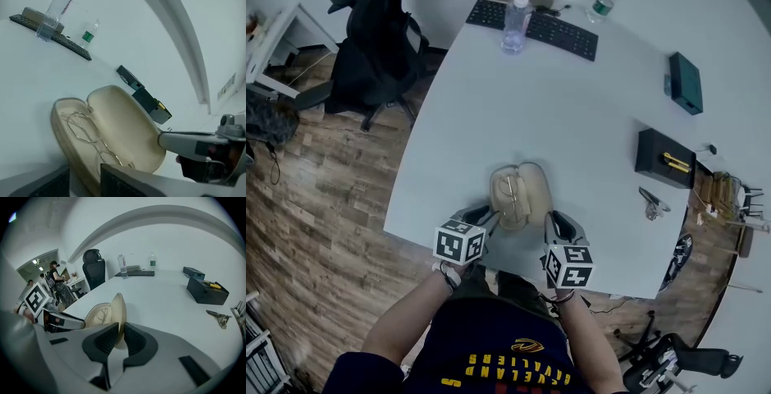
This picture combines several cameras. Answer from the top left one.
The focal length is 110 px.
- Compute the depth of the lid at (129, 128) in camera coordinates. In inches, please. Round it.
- Roughly 8 inches.
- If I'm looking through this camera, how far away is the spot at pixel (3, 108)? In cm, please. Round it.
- Roughly 9 centimeters.
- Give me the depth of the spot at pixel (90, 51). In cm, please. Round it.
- Roughly 81 centimeters.
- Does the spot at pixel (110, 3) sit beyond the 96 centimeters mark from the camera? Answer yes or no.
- No.
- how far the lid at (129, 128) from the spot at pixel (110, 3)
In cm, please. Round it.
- Roughly 83 centimeters.
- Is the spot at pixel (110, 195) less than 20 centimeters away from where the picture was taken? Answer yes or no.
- Yes.
